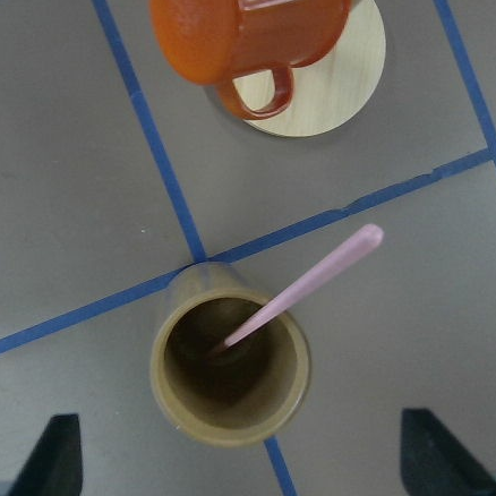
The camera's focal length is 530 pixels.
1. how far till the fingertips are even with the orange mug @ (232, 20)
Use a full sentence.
Only counting the approach direction, the orange mug @ (232, 20) is forward of the fingertip plane by 74 mm.
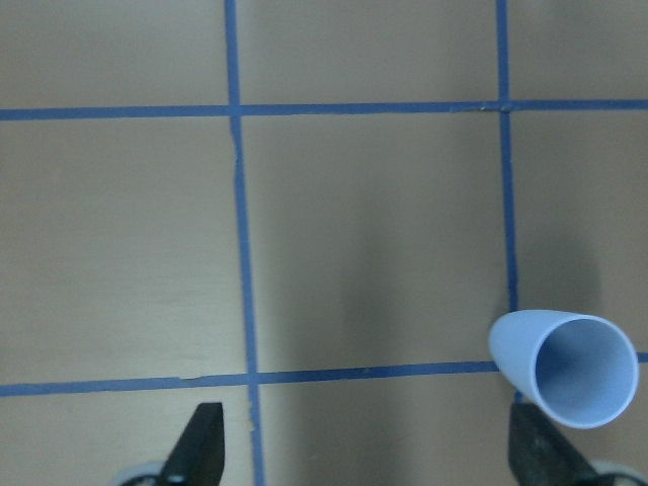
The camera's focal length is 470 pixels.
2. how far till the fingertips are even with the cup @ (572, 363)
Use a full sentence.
Only counting the approach direction, the cup @ (572, 363) is forward of the fingertip plane by 237 mm.
